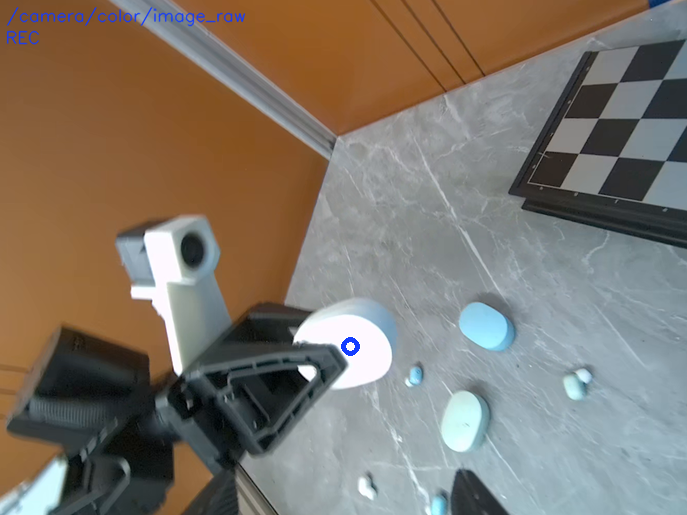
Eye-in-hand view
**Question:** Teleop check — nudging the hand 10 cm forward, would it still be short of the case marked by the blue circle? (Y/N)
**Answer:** N

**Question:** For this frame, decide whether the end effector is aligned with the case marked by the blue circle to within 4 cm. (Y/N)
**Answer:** Y

